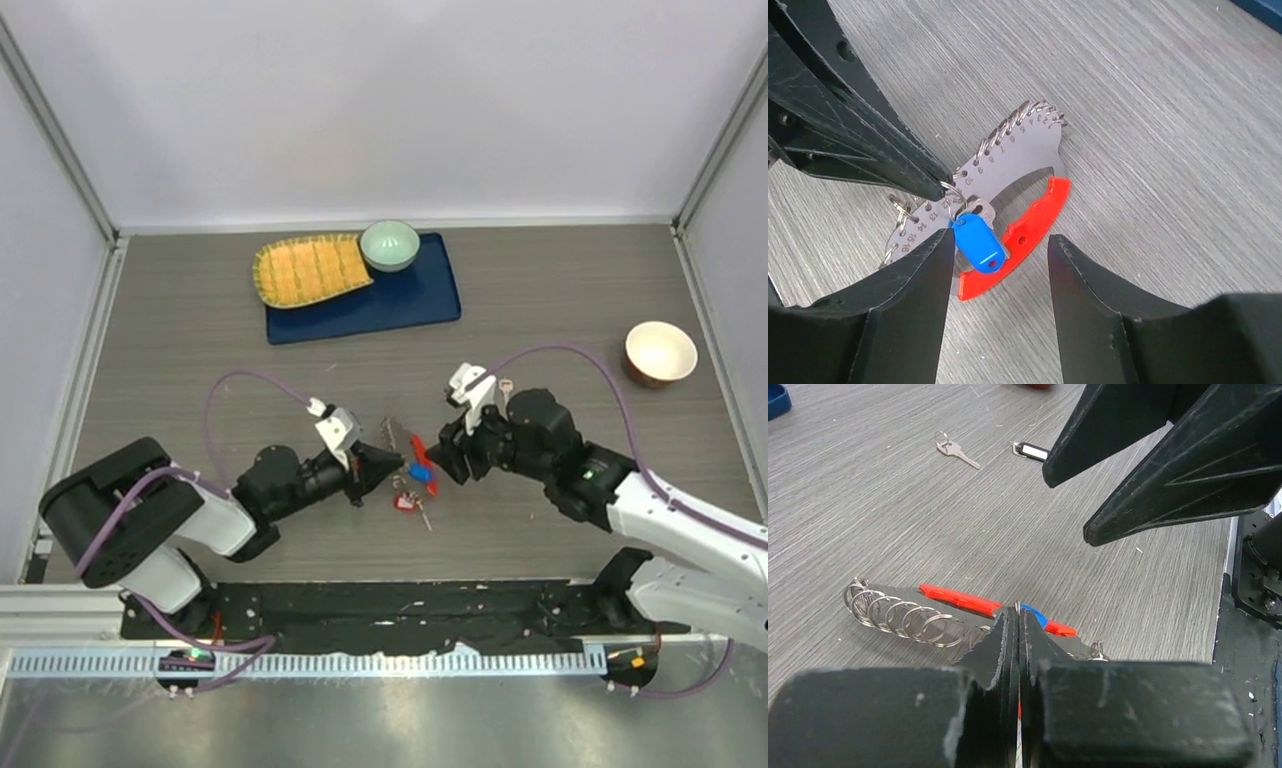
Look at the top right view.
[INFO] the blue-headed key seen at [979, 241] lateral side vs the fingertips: Left
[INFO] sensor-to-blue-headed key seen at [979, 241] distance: 8 inches
